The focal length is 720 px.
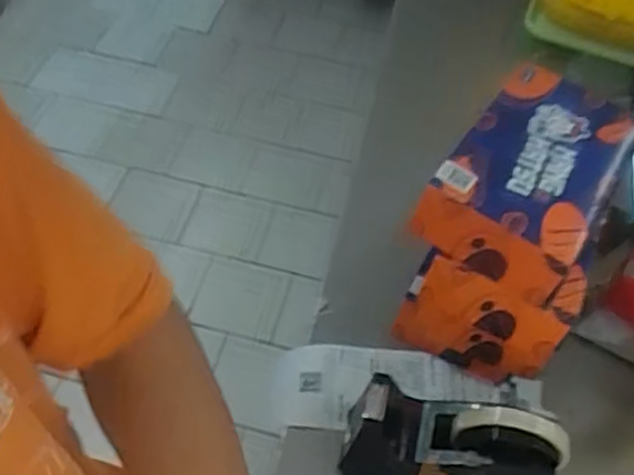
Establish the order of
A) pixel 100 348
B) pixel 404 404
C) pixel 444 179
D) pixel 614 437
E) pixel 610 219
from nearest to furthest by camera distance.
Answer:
pixel 100 348 < pixel 444 179 < pixel 404 404 < pixel 614 437 < pixel 610 219

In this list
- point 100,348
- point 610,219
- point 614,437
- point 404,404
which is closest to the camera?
point 100,348

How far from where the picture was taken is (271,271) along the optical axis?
1.798 meters

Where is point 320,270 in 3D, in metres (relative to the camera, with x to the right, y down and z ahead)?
(0.008, 0.081, 1.775)

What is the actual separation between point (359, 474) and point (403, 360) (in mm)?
122

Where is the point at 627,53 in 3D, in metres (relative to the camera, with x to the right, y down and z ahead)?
(0.428, -0.253, 0.996)

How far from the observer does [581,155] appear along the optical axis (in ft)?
1.749

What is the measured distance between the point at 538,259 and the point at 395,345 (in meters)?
0.215

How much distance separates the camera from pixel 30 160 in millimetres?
325

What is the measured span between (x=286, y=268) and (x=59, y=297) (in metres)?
1.442

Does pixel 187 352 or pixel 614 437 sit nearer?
pixel 187 352

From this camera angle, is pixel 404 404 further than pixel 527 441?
Yes

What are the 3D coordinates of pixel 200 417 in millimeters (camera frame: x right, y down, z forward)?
(-69, 106, 420)

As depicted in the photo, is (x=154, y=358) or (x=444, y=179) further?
(x=444, y=179)

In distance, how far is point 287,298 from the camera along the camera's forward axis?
70.52 inches

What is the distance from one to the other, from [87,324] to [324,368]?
0.297 meters

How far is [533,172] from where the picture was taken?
51.7cm

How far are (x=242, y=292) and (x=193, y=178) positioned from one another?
397 millimetres

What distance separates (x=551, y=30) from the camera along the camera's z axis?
40.05 inches

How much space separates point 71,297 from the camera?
36.4 cm

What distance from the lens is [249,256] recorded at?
1.814m

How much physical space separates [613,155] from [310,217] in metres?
1.387

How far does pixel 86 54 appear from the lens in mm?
2429
